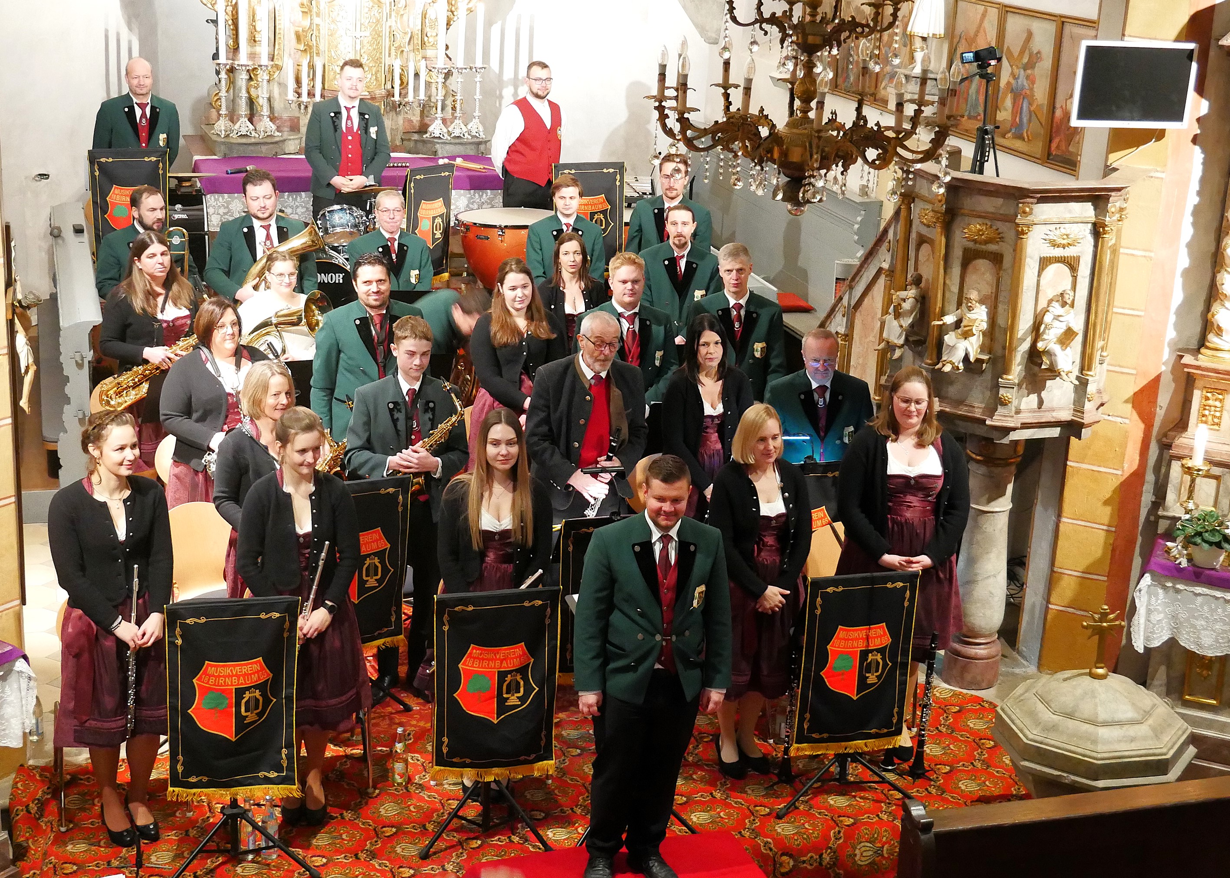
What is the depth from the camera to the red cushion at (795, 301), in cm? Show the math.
Edges: (780, 306), (813, 306)
Real span parallel to the image plane ≈ 23.0 cm
Apparent span = 813 − 780 = 33 px
Focal length ≈ 1420 px
Distance = focal length × real span / apparent span = 1420 × 23.0 / 33 = 989.7 cm
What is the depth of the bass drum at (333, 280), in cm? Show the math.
Edges: (322, 259), (336, 307)
Real span parallel to the image plane ≈ 30.1 cm
Apparent span = √((336 − 322)² + (307 − 259)²) = 50 px
Distance = focal length × real span / apparent span = 1420 × 30.1 / 50 = 854.8 cm
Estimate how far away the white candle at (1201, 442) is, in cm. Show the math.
Edges: (1204, 423), (1195, 466)
Real span parallel to the image plane ≈ 19.1 cm
Apparent span = √((1204 − 1195)² + (466 − 423)²) = 44 px
Distance = focal length × real span / apparent span = 1420 × 19.1 / 44 = 616.4 cm
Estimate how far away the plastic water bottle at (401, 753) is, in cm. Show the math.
Edges: (400, 726), (400, 787)
Real span parallel to the image plane ≈ 23.7 cm
Apparent span = 787 − 726 = 61 px
Distance = focal length × real span / apparent span = 1420 × 23.7 / 61 = 551.7 cm
